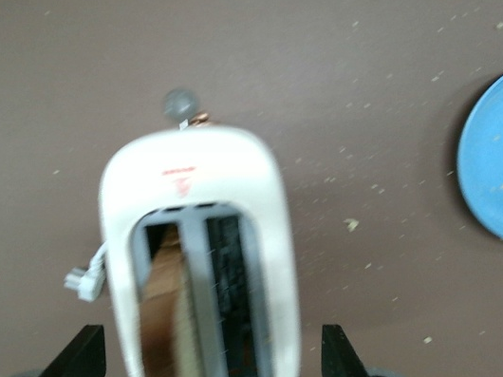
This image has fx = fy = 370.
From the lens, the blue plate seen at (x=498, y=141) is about 39 cm away.
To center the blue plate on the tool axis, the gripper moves 29 cm to the right and 10 cm up.
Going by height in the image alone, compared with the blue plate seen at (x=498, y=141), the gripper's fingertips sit lower.
